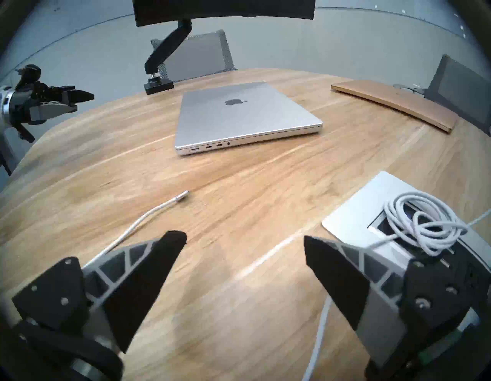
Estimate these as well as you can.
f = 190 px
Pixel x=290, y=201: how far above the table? 0 mm.
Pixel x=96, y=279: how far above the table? 70 mm.
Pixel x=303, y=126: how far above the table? 17 mm.
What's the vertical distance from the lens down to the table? 133 mm.
